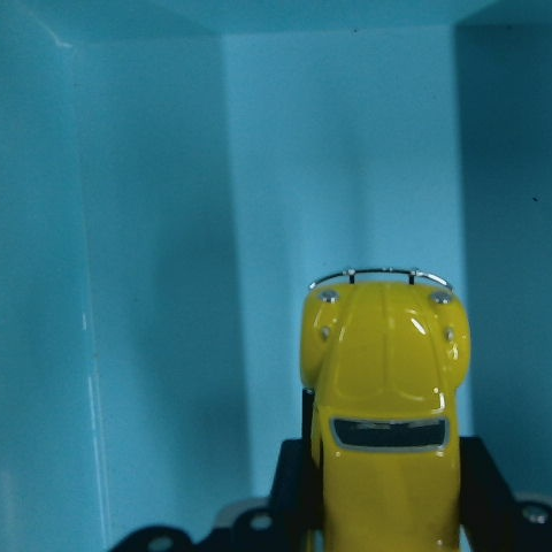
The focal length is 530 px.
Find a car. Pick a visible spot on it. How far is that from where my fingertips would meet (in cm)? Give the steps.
Where the fingertips would meet: pixel (382, 472), depth ≈ 16.0 cm
Car: pixel (385, 391), depth ≈ 13.3 cm
Ahead = object depth - fingertip depth = 13.3 - 16.0 = -2.7 cm
Right of the fingertips ≈ -0.1 cm
Down from the fingertips ≈ -3.0 cm
Straight-line distance = √(ahead² + right² + down²) = √((-2.7)² + (-0.1)² + (-3.0)²) = 4.0 cm
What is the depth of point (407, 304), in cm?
14.4
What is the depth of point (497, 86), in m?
0.221
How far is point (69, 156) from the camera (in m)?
0.209
